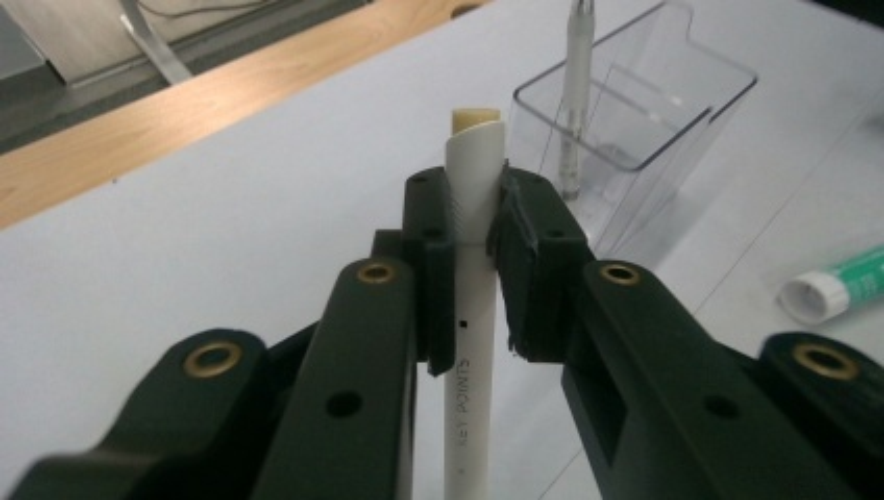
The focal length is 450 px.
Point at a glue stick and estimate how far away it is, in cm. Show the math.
Location: (841, 284)
Edges: (829, 270), (844, 311)
Size in pixels = √((844 − 829)² + (311 − 270)²) = 44 px
Physical size ≈ 2.2 cm
Depth = focal length × physical size ÷ size in pixels = 450 × 2.2 ÷ 44 = 22.5 cm
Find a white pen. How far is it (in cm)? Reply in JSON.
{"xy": [472, 313], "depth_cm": 11.5}
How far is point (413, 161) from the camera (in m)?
0.303
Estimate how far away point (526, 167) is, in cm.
20.5
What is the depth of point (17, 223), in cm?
26.1
